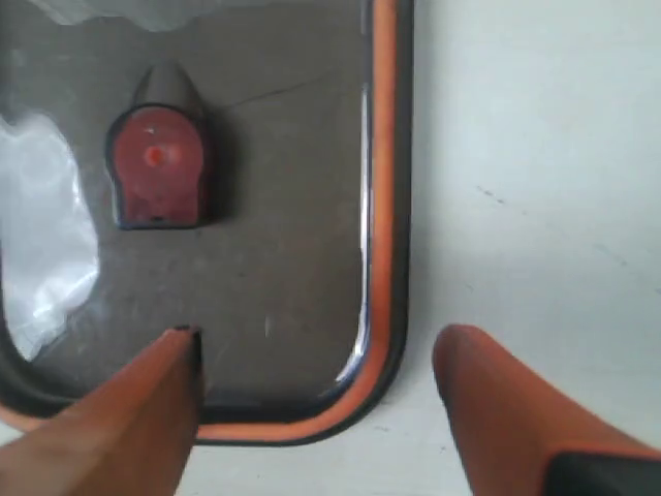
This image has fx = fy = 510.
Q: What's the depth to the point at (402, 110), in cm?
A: The camera is 15.4 centimeters from the point at (402, 110).
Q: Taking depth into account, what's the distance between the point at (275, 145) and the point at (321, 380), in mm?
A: The distance is about 78 millimeters.
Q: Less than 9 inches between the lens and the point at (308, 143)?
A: Yes.
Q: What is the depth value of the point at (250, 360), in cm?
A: Estimated at 17.0 centimeters.
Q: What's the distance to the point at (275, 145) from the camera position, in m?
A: Its depth is about 0.161 meters.
